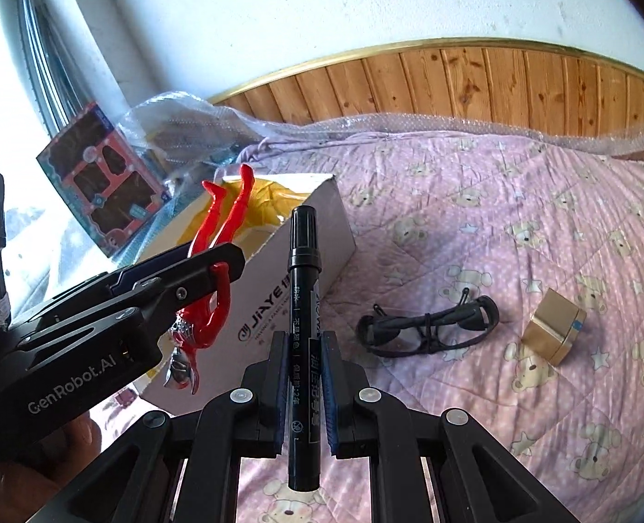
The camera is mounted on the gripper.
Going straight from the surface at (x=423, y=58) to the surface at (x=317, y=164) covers 360 mm.
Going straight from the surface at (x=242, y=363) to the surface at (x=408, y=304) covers 191 mm.
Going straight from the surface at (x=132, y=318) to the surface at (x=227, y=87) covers 883 mm.
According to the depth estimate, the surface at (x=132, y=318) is 68 mm from the camera.
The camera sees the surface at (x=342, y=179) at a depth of 567 mm.
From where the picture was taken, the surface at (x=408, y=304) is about 313 mm away.
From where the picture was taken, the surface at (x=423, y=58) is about 471 mm away.
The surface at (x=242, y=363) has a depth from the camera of 263 mm.
